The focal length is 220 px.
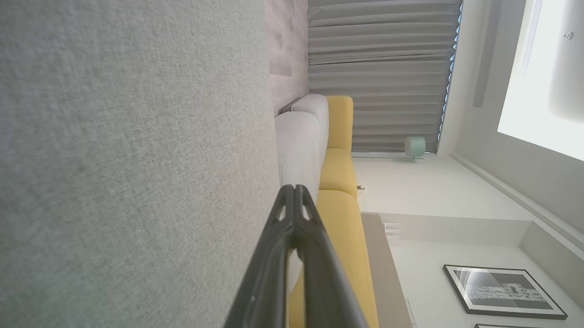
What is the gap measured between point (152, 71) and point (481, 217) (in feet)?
8.071

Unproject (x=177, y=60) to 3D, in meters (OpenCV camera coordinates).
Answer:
(-0.074, -0.074, 0.143)

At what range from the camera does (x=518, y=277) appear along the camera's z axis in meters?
1.577

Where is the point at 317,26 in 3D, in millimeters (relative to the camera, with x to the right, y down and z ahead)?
(360, -2103, 3134)

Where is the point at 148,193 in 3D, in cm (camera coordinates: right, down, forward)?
(-8.2, 1.1, 12.7)

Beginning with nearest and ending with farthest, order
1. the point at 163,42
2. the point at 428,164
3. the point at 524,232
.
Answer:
the point at 163,42, the point at 524,232, the point at 428,164

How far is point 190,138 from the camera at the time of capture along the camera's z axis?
0.516 feet

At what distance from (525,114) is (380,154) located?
5.826 ft

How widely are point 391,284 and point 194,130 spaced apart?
148.2 cm

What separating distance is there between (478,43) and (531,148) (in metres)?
1.694

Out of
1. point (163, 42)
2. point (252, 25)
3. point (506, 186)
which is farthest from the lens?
point (506, 186)

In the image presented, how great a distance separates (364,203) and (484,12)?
3.013 m

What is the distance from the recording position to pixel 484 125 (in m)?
2.772

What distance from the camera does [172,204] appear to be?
0.472 ft

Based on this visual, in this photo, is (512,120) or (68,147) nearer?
(68,147)

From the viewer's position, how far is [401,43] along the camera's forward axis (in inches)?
119.71

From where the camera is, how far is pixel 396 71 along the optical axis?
125.44 inches

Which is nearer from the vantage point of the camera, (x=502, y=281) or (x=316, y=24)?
(x=502, y=281)

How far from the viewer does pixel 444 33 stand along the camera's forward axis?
9.567 ft

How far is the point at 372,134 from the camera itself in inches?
141.11

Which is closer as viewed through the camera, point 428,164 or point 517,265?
point 517,265

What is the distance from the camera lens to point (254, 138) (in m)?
0.272

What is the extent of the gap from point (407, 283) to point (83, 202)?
1960mm
